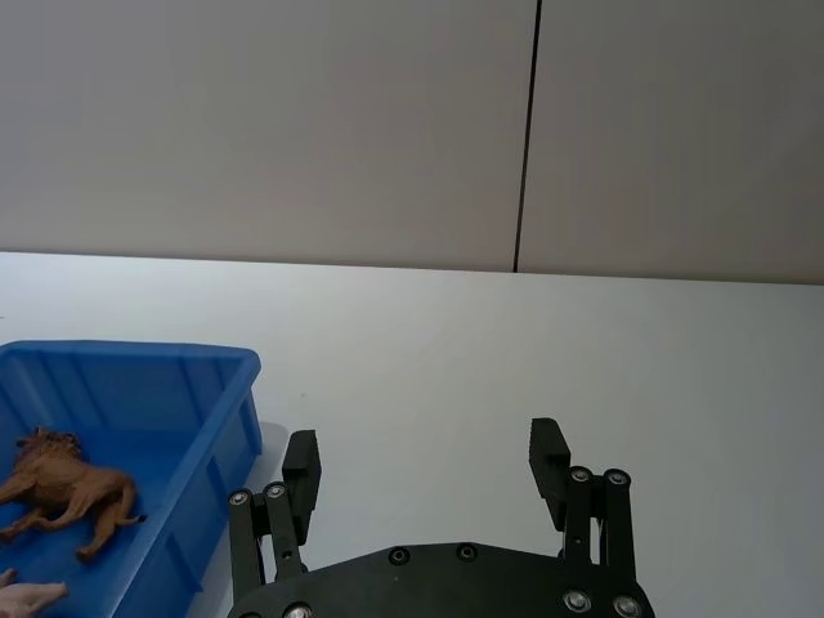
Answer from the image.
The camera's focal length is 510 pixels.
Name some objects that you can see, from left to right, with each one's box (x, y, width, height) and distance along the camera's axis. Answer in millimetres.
1. blue plastic bin: [0, 341, 261, 277]; 347 mm
2. brown lion figurine: [0, 427, 145, 134]; 290 mm

